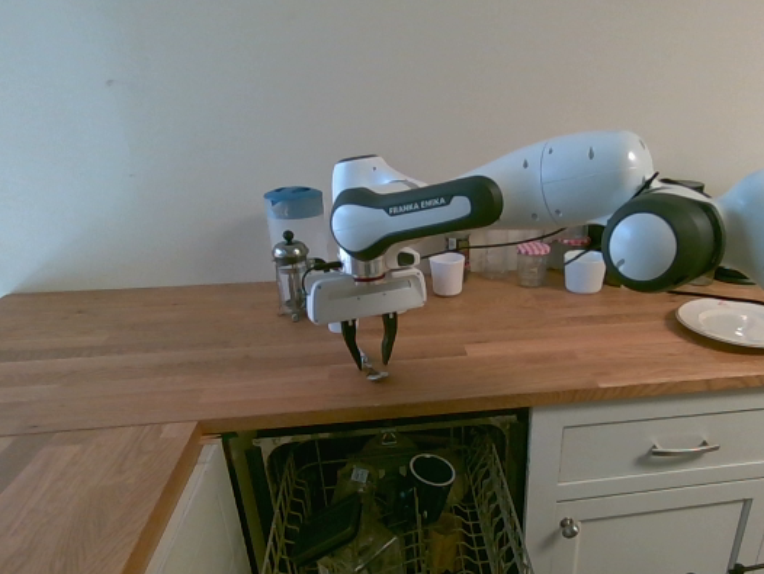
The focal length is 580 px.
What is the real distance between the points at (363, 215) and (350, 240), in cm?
4.0
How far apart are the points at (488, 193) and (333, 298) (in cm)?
35.6
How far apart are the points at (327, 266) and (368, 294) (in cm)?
8.0
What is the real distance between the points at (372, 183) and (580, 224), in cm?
33.6
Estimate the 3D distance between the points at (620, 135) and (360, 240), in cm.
34.9
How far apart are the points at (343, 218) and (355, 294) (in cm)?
19.9
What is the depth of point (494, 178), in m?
0.691
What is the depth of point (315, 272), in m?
0.915
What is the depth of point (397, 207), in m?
0.733
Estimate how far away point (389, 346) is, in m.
1.012
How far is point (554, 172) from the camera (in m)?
0.658
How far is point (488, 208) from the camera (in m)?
0.690
